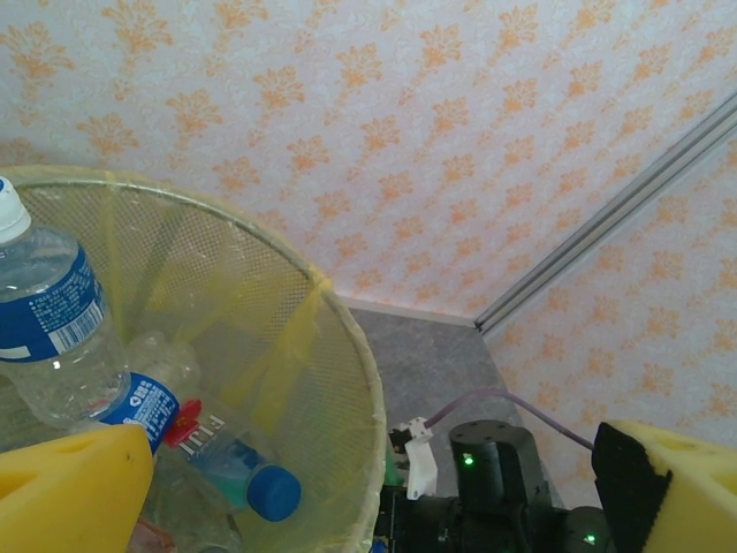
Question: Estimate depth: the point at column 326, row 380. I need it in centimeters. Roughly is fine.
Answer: ~31 cm.

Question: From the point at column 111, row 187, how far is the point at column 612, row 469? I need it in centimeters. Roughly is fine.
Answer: ~29 cm.

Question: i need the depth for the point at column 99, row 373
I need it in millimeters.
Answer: ~281 mm.

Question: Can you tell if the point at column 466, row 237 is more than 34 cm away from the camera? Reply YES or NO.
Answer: YES.

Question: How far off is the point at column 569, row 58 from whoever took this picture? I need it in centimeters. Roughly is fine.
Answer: ~56 cm.

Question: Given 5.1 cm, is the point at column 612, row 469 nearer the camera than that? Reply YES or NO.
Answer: NO.

